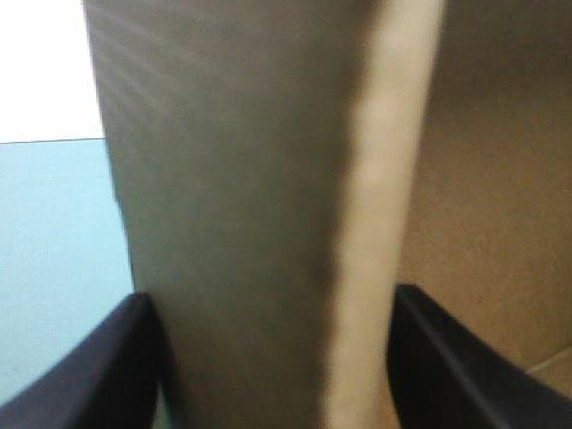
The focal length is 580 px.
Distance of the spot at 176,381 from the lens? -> Around 4.4 in
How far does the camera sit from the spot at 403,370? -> Around 4.3 in
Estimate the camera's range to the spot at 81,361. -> Around 3.5 in
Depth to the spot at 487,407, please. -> Around 3.0 in
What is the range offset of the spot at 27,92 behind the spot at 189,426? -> Around 19.9 in
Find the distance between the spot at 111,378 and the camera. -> Around 3.4 in
